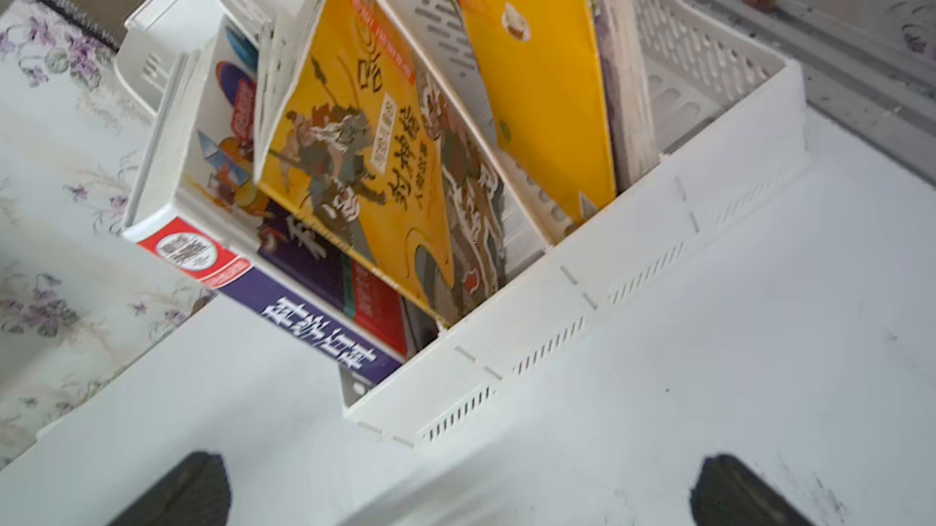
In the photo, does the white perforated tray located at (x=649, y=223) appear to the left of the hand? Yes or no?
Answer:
no
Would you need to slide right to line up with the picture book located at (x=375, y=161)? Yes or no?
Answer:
no
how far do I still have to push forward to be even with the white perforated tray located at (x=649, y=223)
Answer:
Still 204 millimetres.
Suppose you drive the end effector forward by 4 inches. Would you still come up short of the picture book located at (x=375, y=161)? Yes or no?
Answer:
yes
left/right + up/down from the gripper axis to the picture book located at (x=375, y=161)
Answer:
The gripper should go 45 millimetres left and 21 millimetres down.
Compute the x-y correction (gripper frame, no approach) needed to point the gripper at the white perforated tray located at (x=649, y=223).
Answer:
It's 119 millimetres right and 61 millimetres down.
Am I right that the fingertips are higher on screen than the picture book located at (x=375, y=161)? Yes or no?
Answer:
No.
